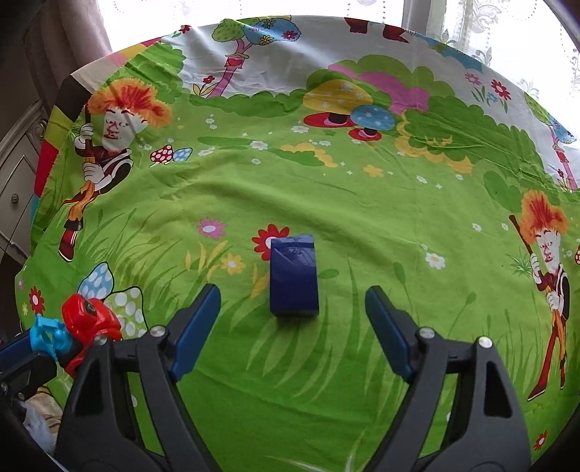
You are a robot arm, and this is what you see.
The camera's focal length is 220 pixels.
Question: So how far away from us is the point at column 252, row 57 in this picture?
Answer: ~27.5cm.

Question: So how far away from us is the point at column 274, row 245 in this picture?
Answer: ~14.3cm.

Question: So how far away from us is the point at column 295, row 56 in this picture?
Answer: ~25.9cm.

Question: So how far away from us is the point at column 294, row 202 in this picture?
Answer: ~18.9cm.

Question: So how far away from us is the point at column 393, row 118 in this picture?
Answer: ~24.1cm.

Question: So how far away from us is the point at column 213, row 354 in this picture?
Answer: ~12.2cm.

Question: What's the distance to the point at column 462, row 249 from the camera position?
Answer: ~15.5cm.

